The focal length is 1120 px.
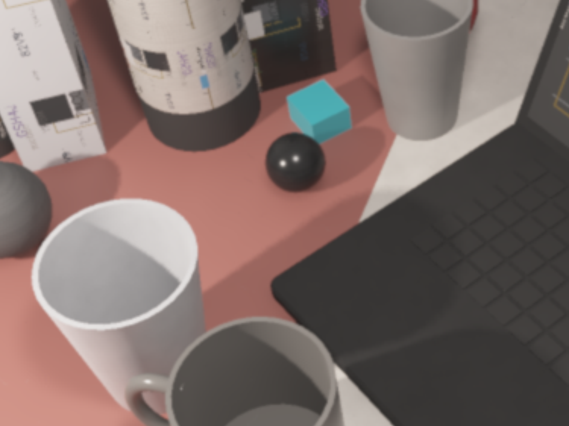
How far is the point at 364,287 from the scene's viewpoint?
2.369ft

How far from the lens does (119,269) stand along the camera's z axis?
69.2 centimetres

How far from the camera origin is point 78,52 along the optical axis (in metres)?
0.84

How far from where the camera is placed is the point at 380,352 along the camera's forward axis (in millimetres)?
688

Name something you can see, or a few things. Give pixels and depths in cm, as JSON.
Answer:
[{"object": "ball", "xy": [0, 209], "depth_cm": 74.7}, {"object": "box", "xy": [23, 35], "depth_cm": 75.7}, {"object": "cup", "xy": [123, 282], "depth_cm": 70.0}]

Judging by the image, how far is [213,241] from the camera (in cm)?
78.1

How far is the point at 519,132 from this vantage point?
2.603 feet

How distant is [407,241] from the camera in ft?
2.43

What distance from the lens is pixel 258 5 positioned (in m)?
0.81
